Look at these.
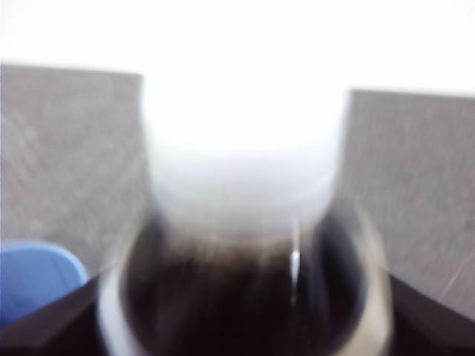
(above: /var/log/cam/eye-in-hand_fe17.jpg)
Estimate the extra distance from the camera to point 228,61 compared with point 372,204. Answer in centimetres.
22.7

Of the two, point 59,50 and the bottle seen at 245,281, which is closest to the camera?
bottle seen at 245,281

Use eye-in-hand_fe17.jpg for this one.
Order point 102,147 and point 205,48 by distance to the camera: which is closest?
point 102,147

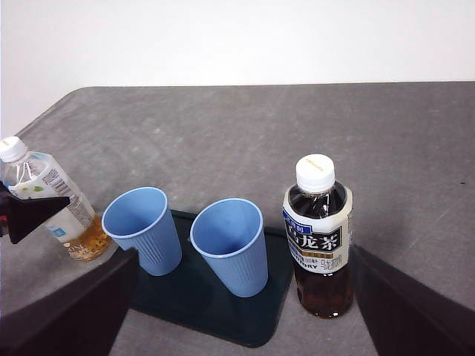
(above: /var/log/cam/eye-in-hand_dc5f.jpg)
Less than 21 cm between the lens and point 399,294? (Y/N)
Y

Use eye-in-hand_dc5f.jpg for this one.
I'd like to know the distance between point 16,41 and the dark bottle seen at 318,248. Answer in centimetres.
103.8

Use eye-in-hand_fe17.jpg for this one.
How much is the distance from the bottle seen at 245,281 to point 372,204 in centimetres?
14.4

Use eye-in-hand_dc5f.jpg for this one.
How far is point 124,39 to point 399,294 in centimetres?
89.5

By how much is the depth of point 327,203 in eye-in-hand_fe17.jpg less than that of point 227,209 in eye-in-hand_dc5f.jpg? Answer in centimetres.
7.7

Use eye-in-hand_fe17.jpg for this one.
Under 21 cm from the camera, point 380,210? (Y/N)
N

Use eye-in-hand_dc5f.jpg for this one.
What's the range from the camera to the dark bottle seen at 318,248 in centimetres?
29.1

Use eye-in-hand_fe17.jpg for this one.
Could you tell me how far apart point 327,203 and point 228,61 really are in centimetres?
32.9

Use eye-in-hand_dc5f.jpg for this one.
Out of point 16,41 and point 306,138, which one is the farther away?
point 16,41

